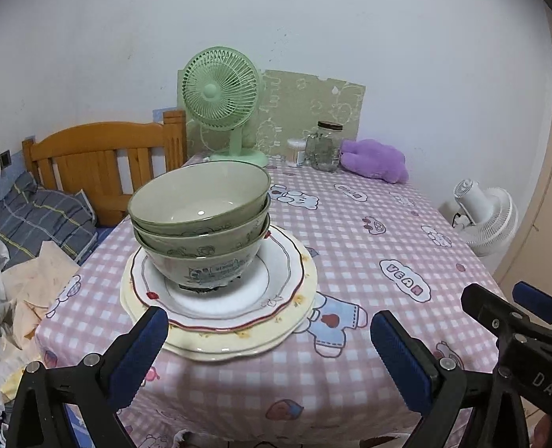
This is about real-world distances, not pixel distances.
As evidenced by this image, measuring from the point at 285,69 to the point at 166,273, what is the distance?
69.4 centimetres

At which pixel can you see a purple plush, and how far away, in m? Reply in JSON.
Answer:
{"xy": [376, 159], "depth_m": 0.672}

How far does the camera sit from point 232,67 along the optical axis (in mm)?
453

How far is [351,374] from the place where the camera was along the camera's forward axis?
19.1 centimetres

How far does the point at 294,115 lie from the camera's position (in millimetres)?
712

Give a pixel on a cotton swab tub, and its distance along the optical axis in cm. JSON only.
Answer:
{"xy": [296, 151], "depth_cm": 66.7}

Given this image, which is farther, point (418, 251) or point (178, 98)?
point (178, 98)

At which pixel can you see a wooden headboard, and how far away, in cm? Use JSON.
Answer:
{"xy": [107, 160], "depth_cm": 75.9}

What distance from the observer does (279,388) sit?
176 millimetres

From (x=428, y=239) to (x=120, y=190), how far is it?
3.391 ft

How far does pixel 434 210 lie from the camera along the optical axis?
563mm

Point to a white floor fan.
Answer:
(483,216)

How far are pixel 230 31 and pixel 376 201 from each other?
26.01 inches

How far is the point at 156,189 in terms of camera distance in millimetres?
222

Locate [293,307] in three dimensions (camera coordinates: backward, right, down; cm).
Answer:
(-20.8, 1.6, 7.4)

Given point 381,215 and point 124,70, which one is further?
point 124,70

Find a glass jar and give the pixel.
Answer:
(323, 147)

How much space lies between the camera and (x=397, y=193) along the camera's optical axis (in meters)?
0.62

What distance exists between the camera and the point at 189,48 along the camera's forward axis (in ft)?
1.94

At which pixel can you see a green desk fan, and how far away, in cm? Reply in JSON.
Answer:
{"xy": [222, 93], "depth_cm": 48.5}

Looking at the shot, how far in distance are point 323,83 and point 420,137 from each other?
386 millimetres

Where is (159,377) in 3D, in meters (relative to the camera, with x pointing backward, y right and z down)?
(-0.166, -0.103, 0.135)

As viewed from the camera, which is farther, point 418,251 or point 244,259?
point 418,251
